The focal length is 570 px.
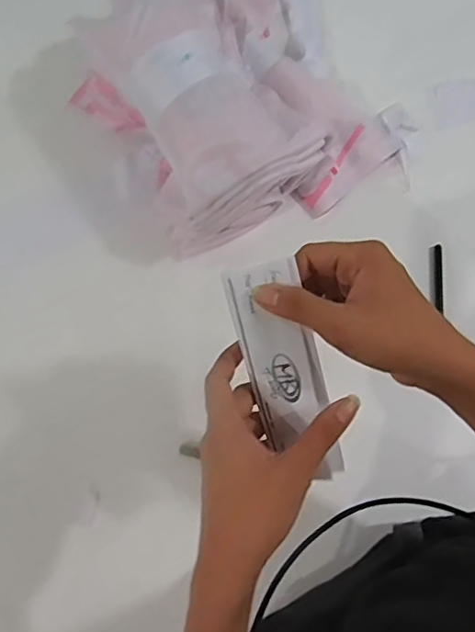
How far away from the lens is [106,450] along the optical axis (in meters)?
0.597

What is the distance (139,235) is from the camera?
0.649m

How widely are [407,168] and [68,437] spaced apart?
1.568 ft

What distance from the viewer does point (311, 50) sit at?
2.204 ft

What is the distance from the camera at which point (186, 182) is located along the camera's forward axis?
0.560 metres

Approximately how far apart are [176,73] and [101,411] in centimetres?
34.4

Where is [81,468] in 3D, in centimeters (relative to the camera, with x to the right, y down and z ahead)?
(-16.3, 15.9, 59.3)

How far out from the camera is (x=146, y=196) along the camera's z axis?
65.0 centimetres

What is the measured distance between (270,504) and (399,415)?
283 mm

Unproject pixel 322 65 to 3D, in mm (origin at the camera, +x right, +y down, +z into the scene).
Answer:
(96, -283, 663)

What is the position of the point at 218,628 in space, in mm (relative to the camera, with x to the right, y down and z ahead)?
(-12, 191, 340)

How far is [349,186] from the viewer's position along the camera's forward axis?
638 millimetres

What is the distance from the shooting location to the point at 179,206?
582 millimetres

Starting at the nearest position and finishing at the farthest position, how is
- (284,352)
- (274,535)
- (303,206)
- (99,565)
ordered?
1. (274,535)
2. (284,352)
3. (99,565)
4. (303,206)

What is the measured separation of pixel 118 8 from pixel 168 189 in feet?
0.615

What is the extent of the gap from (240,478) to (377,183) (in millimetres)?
416

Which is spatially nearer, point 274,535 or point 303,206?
point 274,535

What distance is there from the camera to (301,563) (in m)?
0.557

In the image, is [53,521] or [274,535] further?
[53,521]

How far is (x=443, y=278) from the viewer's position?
62.8 cm

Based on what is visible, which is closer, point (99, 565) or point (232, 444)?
point (232, 444)

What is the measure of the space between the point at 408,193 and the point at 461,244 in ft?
0.274

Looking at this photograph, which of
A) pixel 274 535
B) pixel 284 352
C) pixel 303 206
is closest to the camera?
pixel 274 535
